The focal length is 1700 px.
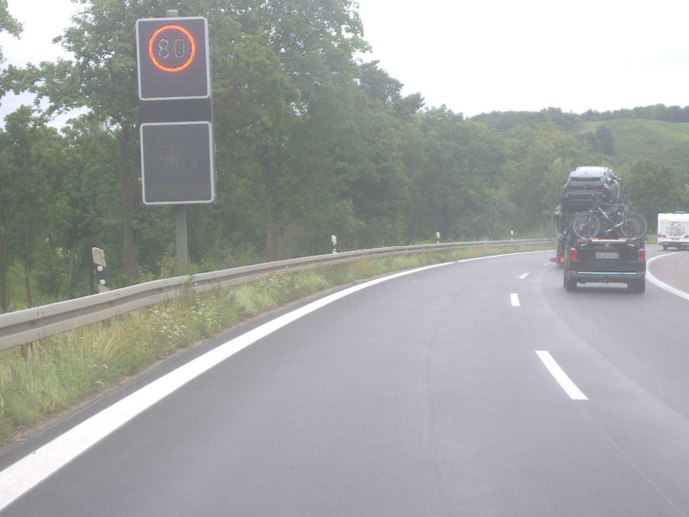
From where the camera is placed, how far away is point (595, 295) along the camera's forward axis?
39068mm

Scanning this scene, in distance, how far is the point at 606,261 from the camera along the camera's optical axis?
128 ft

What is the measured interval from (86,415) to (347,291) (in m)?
23.8

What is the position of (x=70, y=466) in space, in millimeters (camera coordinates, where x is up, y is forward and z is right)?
(-1299, 10730, -1724)

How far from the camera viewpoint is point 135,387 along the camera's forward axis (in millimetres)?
15915

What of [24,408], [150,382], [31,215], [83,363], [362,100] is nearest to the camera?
[24,408]

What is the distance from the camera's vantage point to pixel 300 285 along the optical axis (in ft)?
103

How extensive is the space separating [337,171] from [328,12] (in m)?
6.80

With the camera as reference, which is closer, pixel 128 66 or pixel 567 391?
pixel 567 391

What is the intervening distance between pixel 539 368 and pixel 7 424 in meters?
8.10

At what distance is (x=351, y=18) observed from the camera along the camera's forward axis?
67903mm

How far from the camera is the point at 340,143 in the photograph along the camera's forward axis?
78.1m

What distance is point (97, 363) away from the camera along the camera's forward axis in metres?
15.6

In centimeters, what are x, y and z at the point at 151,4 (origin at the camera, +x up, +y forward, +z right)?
(552, 3720, -423)

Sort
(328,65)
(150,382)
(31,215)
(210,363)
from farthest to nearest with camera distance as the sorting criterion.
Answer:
(31,215) → (328,65) → (210,363) → (150,382)

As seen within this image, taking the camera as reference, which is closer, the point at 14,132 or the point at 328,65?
the point at 328,65

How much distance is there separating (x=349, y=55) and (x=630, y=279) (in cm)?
2887

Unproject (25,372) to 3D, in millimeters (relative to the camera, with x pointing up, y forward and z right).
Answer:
(-961, 14507, -2721)

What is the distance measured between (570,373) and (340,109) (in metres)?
47.9

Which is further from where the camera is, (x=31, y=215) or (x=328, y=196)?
(x=31, y=215)

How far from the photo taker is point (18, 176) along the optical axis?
229 ft

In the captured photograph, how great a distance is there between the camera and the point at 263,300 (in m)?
28.4

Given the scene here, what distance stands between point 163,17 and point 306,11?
96.2 feet
